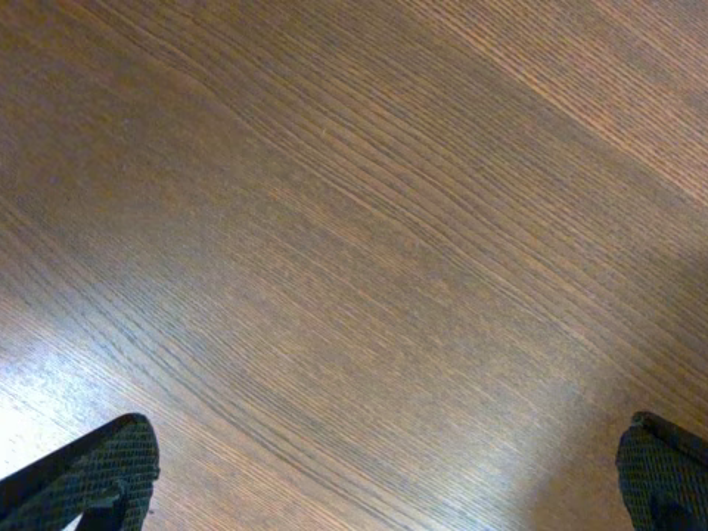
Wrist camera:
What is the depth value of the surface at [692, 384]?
10.4 inches
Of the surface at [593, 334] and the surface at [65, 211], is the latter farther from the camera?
yes
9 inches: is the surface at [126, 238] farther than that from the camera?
yes
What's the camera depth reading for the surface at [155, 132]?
11.9 inches
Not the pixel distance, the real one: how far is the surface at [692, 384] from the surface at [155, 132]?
14.0 inches
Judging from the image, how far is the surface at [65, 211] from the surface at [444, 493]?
11.7 inches
